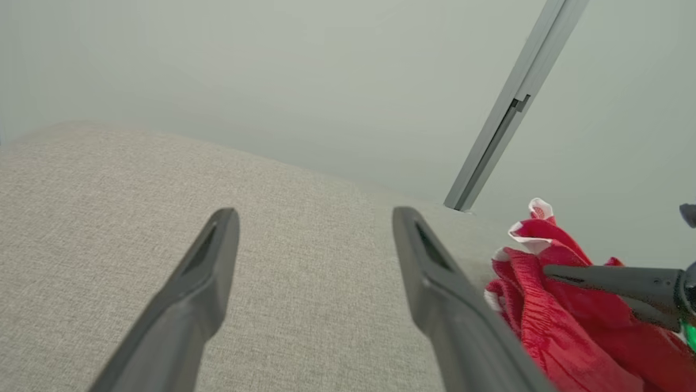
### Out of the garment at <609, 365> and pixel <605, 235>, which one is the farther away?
pixel <605, 235>

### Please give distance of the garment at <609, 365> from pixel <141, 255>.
33.7 cm

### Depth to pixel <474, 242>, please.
44.6 cm

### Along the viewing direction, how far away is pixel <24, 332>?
20.4 cm

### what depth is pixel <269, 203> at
38.8 cm

